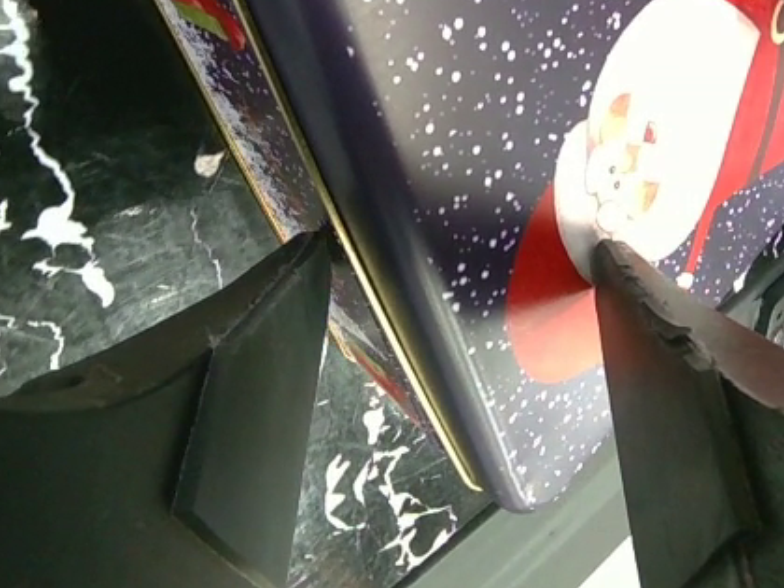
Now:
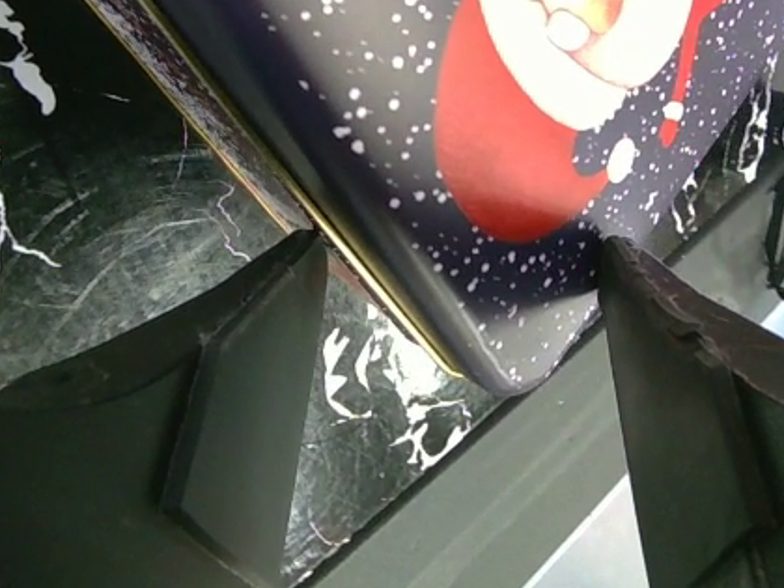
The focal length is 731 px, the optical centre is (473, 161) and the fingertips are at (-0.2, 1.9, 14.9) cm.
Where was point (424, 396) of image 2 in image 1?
[415, 505]
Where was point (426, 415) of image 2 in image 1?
[415, 522]
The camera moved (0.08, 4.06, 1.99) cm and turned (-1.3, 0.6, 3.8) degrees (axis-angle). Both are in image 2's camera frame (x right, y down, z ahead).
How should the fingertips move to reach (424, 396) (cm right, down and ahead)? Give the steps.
Match in image 1: (415, 505)
Lens distortion: small
Without the rotation = (415, 505) rotated by (1.3, -0.6, -3.8) degrees = (430, 488)
Disparity in y = 488 - 396 = 92 px
Pixels from centre = 488 - 161 = 327 px
Depth = (focal length * move down - pixels from centre * move ahead) / disparity = (731 * 4.06 - 327 * 1.99) / 92 = (2967.86 - 650.73) / 92 = 2317.13 / 92 = 25.2 cm
Right of the camera = (x - centre x) * depth / focal length = (424 - 473) * 25.2 / 731 = -1.7 cm
Down from the camera = (y - centre y) * depth / focal length = (396 - 161) * 25.2 / 731 = 8.1 cm
From the fingertips = (right, down, depth) - fingertips = (-1.7, 8.1, 25.2) - (-0.2, 1.9, 14.9) = (-1.5, 6.2, 10.3) cm
Is that point where the fingertips would close? no
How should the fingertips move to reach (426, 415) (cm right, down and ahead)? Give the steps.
Match in image 1: (415, 522)
Lens distortion: small
Without the rotation = (415, 522) rotated by (1.3, -0.6, -3.8) degrees = (431, 505)
Disparity in y = 505 - 415 = 90 px
Pixels from centre = 505 - 161 = 344 px
Depth = (focal length * move down - pixels from centre * move ahead) / disparity = (731 * 4.06 - 344 * 1.99) / 90 = (2967.86 - 684.56) / 90 = 2283.3 / 90 = 25.4 cm
Right of the camera = (x - centre x) * depth / focal length = (426 - 473) * 25.4 / 731 = -1.6 cm
Down from the camera = (y - centre y) * depth / focal length = (415 - 161) * 25.4 / 731 = 8.8 cm
From the fingertips = (right, down, depth) - fingertips = (-1.6, 8.8, 25.4) - (-0.2, 1.9, 14.9) = (-1.4, 6.9, 10.5) cm
Is that point where the fingertips would close? no
